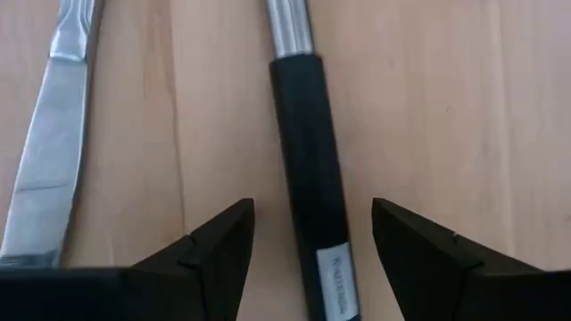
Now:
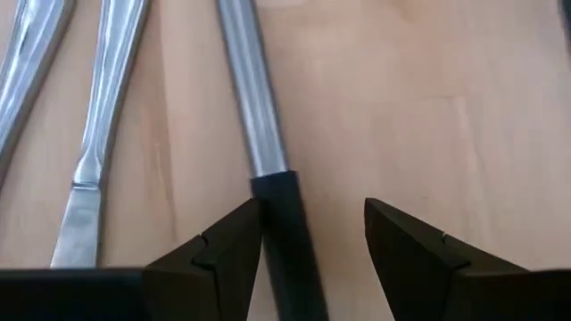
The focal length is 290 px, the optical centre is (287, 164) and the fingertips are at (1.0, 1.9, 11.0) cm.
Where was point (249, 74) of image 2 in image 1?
out of view
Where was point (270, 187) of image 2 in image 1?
[294, 75]
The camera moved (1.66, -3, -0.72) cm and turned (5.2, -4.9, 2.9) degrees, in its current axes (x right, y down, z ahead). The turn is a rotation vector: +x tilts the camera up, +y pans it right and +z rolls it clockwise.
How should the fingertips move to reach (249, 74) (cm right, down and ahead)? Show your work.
In image 1: out of view, so can't triangulate
Depth by eye ≈ 11.7 cm
Right of the camera = (x - centre x) * depth / focal length = (249 - 287) * 11.7 / 290 = -1.5 cm
Down from the camera = (y - centre y) * depth / focal length = (74 - 164) * 11.7 / 290 = -3.6 cm
From the fingertips = (right, down, depth) - fingertips = (-1.5, -3.6, 11.7) - (1.0, 1.9, 11.0) = (-2.5, -5.5, 0.7) cm
Would the fingertips close on that exact spot? no
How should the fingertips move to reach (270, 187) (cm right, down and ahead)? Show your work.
In image 1: (294, 75)
Lens distortion: small
Corrected for the turn = (294, 75) rotated by (-5.2, 4.9, -2.9) degrees = (315, 102)
Parallax in y = 102 - 187 = -85 px
Pixels from centre = 102 - 164 = -62 px
Depth = (focal length * move down - pixels from centre * move ahead) / parallax = (290 * (-3) - (-62) * (-0.72)) / (-85) = (-870 - 44.64) / (-85) = -914.64 / (-85) = 10.8 cm
Right of the camera = (x - centre x) * depth / focal length = (270 - 287) * 10.8 / 290 = -0.6 cm
Down from the camera = (y - centre y) * depth / focal length = (187 - 164) * 10.8 / 290 = 0.9 cm
From the fingertips = (right, down, depth) - fingertips = (-0.6, 0.9, 10.8) - (1.0, 1.9, 11.0) = (-1.6, -1.0, -0.2) cm
Would the fingertips close on that exact spot? maybe
